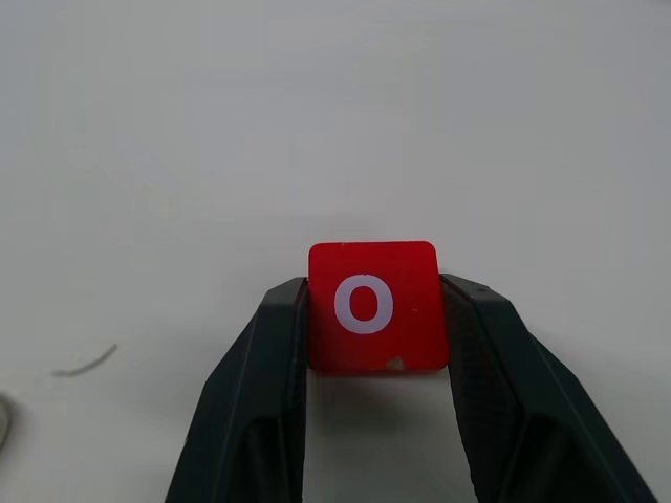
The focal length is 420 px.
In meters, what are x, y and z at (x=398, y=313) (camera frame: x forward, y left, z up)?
(0.091, -0.015, -0.014)

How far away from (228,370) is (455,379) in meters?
0.05

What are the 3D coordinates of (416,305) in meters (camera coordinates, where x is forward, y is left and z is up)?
(0.091, -0.019, -0.012)

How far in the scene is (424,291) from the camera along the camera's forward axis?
92 millimetres

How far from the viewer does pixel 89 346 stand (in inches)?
4.11

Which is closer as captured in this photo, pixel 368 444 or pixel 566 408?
pixel 566 408

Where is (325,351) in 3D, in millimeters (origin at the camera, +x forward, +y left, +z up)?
(89, 1, -22)

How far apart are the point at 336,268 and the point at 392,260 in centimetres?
1.3

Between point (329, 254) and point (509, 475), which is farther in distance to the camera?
point (329, 254)

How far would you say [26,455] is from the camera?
9.2cm

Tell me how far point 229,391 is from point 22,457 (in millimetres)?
65

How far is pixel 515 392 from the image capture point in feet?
0.20

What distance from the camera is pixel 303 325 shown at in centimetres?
8.1

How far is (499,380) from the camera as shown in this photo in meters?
0.06

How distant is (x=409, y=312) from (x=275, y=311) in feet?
0.10

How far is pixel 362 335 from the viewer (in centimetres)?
9.0

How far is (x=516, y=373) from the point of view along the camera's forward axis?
62mm

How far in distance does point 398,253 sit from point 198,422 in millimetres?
55

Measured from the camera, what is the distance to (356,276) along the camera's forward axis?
9.3 centimetres

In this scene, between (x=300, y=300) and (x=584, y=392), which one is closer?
(x=584, y=392)

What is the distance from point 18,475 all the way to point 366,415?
0.08m
